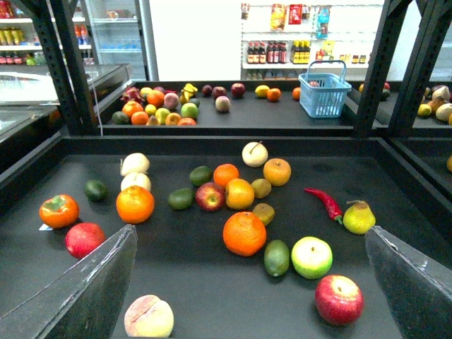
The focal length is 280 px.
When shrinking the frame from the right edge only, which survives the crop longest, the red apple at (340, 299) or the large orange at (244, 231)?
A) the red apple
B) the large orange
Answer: B
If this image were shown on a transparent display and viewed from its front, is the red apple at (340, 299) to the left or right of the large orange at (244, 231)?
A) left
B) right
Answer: B
